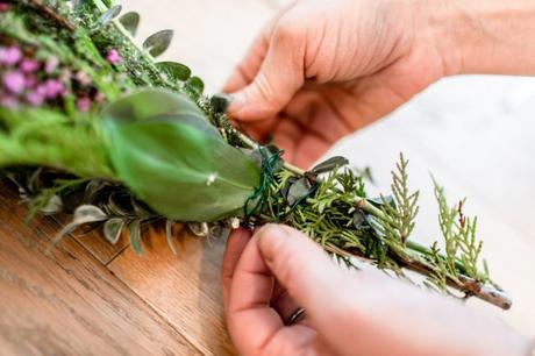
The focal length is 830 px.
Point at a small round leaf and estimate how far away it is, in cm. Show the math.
Location: (175, 70)
Edge pixels: (156, 64), (190, 76)
Size in pixels = sqrt((190 - 156)^2 + (76 - 64)^2) = 36 px
Physical size: about 2.3 cm
Depth = focal length * physical size / size in pixels = 830 * 2.3 / 36 = 53.0 cm
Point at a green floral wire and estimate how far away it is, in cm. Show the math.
Location: (263, 185)
Edge pixels: (247, 222), (277, 150)
Size in pixels = sqrt((277 - 247)^2 + (222 - 150)^2) = 78 px
Physical size: about 4.7 cm
Depth = focal length * physical size / size in pixels = 830 * 4.7 / 78 = 50.0 cm
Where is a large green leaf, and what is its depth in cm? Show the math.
Location: (177, 157)
Edge pixels: (108, 107), (242, 207)
Size in pixels = sqrt((242 - 108)^2 + (207 - 107)^2) = 167 px
Physical size: about 8.6 cm
Depth = focal length * physical size / size in pixels = 830 * 8.6 / 167 = 42.7 cm
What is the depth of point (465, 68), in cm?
68.9
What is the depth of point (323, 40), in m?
0.59
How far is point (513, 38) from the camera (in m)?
0.67
